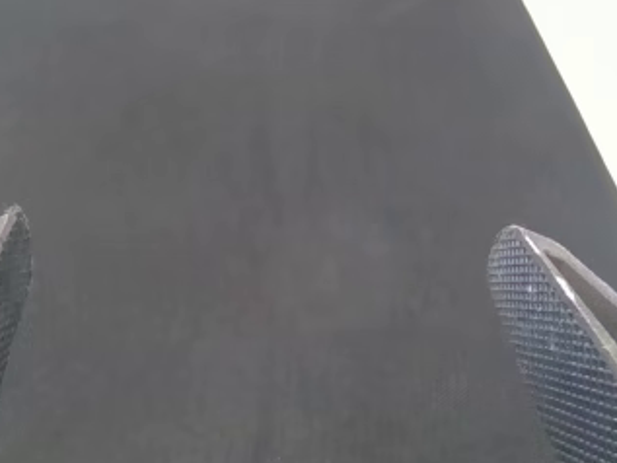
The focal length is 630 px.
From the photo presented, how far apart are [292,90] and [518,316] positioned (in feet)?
1.322

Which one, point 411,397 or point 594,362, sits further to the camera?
point 411,397

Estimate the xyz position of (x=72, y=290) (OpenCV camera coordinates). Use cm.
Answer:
(-13.3, 3.3, 34.1)

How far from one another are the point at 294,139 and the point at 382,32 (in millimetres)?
184

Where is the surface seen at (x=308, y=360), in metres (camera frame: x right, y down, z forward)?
(-0.001, 0.069, 0.337)

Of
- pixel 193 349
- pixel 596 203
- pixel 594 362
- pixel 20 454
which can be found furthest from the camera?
pixel 596 203

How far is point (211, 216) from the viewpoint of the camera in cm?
39.9

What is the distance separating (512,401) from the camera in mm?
343

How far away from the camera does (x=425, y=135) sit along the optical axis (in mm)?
492

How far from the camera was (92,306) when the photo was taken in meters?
0.336

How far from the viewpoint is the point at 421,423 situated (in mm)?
324

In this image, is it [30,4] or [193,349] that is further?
[30,4]

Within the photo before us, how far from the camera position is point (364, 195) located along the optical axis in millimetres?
435

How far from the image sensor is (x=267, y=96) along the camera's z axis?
498mm

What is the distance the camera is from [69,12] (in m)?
0.545

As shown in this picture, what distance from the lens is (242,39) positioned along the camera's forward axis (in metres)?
0.551

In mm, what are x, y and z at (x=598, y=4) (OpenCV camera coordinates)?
(283, -224, 687)

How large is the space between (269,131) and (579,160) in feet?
0.746

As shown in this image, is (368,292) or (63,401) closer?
(63,401)

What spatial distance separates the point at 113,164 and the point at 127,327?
0.445 ft

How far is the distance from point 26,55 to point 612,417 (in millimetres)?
509

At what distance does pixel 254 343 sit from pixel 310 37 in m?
0.325

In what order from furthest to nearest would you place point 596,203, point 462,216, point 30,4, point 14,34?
point 30,4 → point 14,34 → point 596,203 → point 462,216
